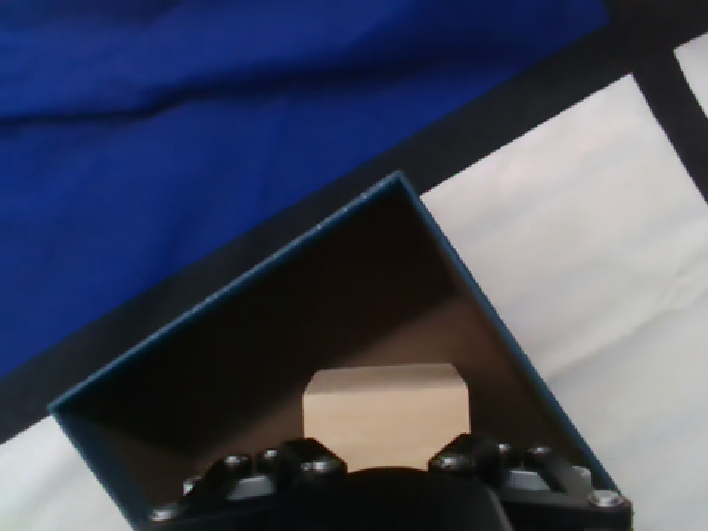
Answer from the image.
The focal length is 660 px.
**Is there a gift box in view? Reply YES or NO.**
YES

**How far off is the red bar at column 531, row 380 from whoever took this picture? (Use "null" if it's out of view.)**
null

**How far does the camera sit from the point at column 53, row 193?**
~30.5 cm

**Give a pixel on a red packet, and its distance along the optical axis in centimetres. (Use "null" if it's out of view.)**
null

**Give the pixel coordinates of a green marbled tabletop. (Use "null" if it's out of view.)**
null

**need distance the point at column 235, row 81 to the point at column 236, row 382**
~13.3 cm

